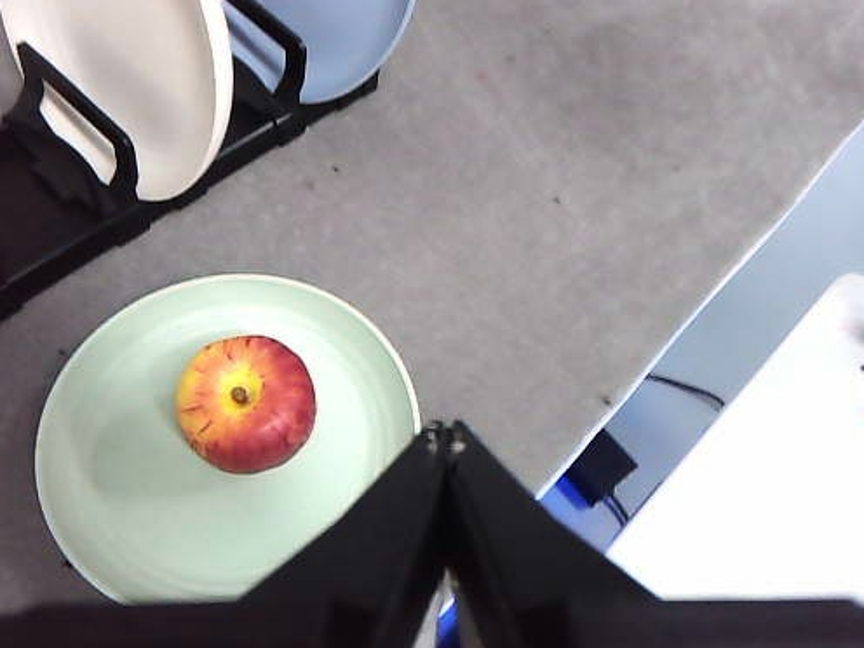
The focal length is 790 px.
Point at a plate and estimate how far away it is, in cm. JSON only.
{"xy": [121, 516], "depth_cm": 41.6}
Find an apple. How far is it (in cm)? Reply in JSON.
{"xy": [244, 403], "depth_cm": 39.7}
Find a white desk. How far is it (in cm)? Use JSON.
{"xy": [800, 479], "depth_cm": 50.3}
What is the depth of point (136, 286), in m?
0.491
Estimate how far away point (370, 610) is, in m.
0.073
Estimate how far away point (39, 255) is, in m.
0.469
